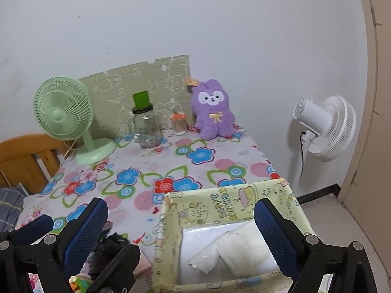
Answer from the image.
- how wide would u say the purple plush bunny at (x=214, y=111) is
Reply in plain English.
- Edge to edge, the purple plush bunny at (x=214, y=111) spans 0.135 metres.
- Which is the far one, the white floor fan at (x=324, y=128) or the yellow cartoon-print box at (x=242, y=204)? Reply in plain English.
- Of the pair the white floor fan at (x=324, y=128) and the yellow cartoon-print box at (x=242, y=204), the one farther out is the white floor fan.
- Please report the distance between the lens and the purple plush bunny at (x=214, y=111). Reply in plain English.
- The z-distance from the camera to the purple plush bunny at (x=214, y=111) is 0.603 metres.
